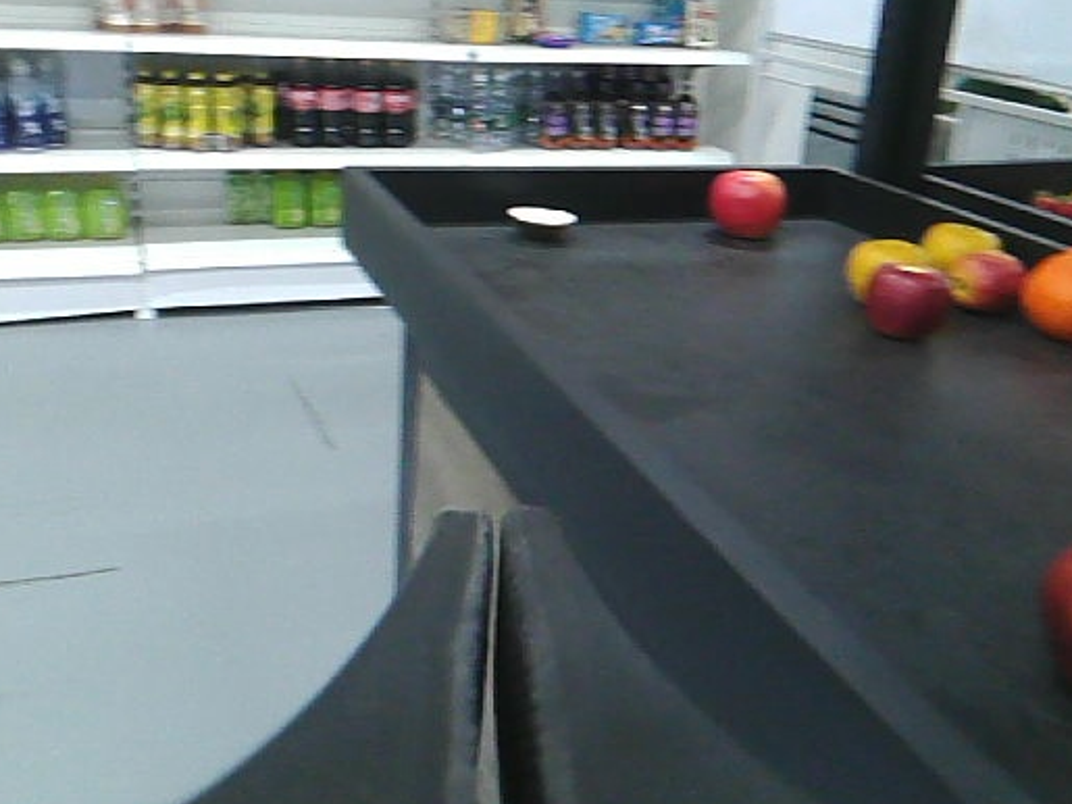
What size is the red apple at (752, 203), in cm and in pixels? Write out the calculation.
Actual span ≈ 9.5 cm
Edges: (711, 199), (785, 208)
Span in the image = sqrt((785 - 711)^2 + (208 - 199)^2) = 75 px
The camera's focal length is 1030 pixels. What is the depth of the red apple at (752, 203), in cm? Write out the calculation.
Depth = focal length * actual span / span in the image = 1030 * 9.5 / 75 = 130.5 cm
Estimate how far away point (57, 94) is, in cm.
276.6
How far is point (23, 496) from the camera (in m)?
1.955
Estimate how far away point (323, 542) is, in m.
1.868
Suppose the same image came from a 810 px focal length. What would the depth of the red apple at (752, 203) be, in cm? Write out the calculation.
Depth = focal length * actual span / span in the image = 810 * 9.5 / 75 = 102.6 cm
